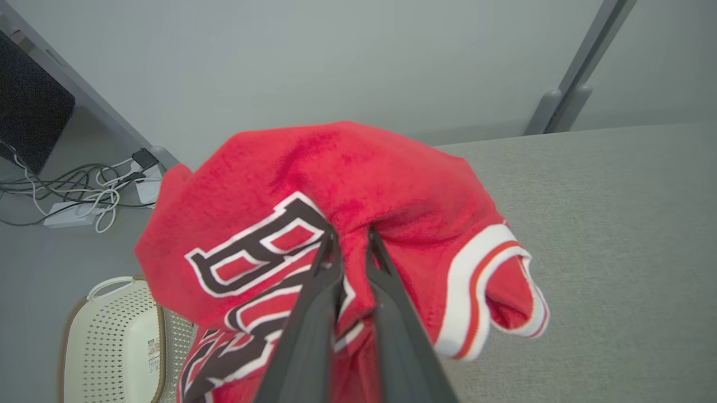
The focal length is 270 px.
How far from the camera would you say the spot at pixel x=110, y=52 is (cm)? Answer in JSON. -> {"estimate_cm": 47.7}
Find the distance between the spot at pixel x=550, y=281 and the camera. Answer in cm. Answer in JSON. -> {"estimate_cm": 27.4}
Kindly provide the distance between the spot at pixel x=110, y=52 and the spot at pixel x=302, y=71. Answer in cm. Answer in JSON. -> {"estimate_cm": 34.8}
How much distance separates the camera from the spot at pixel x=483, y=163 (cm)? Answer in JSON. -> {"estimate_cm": 37.5}
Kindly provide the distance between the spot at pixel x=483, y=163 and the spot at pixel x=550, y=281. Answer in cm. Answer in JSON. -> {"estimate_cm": 17.3}
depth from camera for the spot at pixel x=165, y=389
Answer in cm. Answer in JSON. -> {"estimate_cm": 49.4}
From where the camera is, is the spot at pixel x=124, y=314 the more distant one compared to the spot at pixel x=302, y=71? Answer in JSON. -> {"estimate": true}
